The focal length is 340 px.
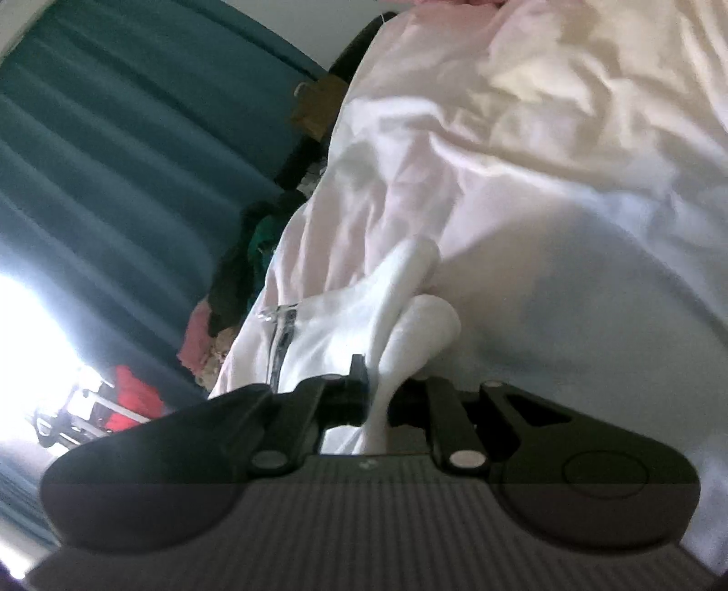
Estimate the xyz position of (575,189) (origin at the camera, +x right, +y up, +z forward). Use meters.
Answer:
(0.110, 0.052, 0.154)

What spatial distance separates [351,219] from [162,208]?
131.3cm

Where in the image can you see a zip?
(282, 336)

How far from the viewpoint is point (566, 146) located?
0.571 ft

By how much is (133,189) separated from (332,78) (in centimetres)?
99.9

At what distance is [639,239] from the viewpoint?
114mm

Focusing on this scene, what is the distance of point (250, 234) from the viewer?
1.178 m

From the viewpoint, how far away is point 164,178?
49.27 inches

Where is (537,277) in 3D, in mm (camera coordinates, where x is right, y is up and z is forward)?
(83, 4, 156)

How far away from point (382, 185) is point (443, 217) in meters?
0.109

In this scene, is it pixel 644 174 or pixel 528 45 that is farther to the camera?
pixel 528 45

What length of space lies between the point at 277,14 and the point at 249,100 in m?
0.496

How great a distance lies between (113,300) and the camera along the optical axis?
117.4 cm

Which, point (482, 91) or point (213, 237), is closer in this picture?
point (482, 91)

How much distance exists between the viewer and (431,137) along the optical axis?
28.7 cm

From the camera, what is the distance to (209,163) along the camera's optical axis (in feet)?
4.404

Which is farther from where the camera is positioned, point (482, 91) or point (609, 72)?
point (482, 91)

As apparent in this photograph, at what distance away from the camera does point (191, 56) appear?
1.224 meters
